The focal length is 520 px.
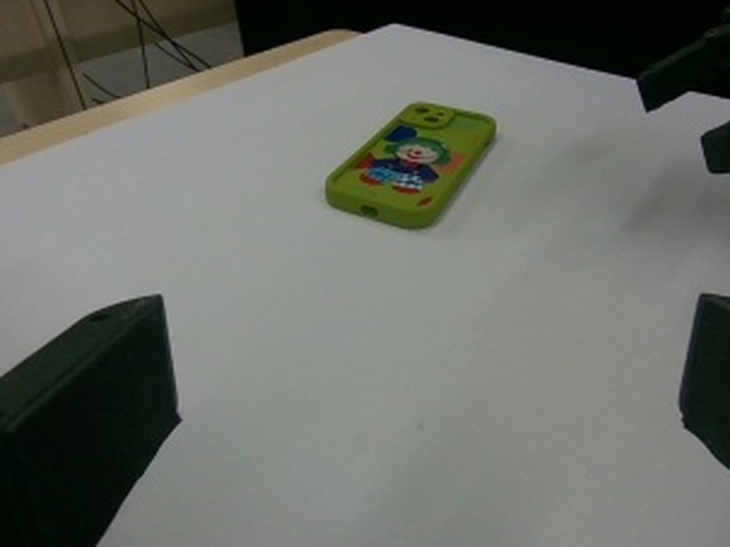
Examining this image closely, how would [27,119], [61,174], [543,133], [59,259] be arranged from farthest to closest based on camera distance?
[27,119]
[543,133]
[61,174]
[59,259]

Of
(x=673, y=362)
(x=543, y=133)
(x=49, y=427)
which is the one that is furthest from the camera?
(x=543, y=133)

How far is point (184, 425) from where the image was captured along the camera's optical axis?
0.704 ft

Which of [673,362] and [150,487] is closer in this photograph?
[150,487]

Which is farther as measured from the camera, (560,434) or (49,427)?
(560,434)

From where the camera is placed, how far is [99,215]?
33.1 centimetres

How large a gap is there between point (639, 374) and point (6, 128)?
2.290 m

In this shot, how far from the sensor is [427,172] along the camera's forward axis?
349 mm

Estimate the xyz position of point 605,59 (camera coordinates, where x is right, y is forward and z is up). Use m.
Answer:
(0.490, 1.040, 0.436)

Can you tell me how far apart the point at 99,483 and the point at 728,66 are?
1.140ft

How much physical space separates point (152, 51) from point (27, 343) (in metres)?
1.886

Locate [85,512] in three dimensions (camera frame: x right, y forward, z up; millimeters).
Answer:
(-37, 70, -31)

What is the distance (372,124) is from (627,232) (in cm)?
21.8

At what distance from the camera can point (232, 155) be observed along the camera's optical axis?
1.289 feet

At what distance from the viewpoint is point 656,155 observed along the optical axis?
395 mm

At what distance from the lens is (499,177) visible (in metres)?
0.369

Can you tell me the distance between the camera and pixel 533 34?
1.111 metres

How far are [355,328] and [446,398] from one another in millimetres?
58

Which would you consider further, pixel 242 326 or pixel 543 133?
pixel 543 133

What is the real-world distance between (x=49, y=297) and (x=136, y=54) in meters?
1.880

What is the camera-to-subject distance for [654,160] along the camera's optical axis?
0.391 meters

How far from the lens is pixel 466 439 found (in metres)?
0.209

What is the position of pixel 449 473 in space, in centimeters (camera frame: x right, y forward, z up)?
(3.2, 19.8, -7.6)
